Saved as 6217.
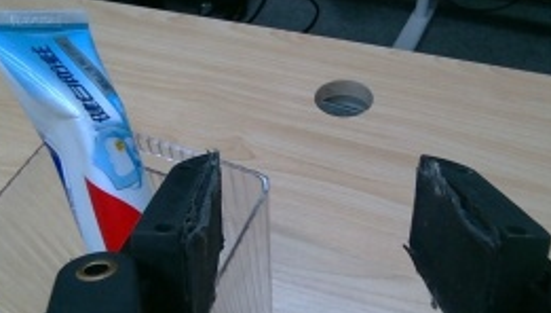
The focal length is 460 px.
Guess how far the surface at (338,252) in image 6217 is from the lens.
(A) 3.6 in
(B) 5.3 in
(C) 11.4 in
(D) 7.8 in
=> C
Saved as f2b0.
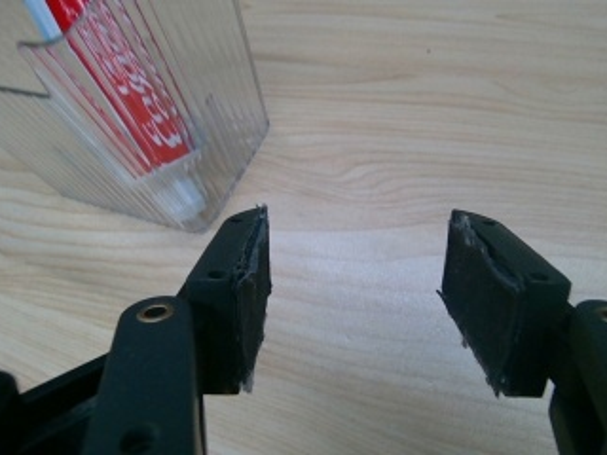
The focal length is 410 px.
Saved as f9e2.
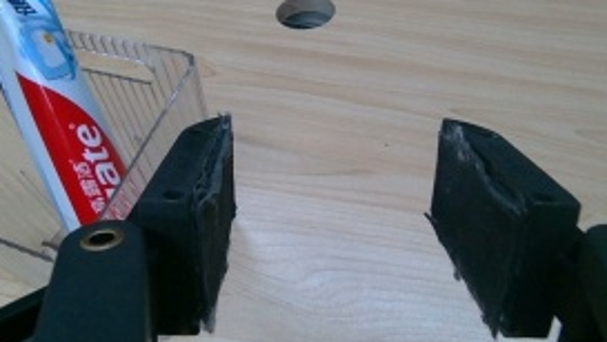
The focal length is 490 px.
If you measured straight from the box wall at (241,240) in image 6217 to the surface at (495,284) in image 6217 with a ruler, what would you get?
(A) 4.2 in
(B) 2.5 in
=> A
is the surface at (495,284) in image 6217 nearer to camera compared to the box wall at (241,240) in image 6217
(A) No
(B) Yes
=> B
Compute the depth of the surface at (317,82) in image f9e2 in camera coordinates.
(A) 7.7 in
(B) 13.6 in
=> B
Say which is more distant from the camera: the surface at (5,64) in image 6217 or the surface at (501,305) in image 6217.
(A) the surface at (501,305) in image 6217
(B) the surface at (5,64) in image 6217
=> B
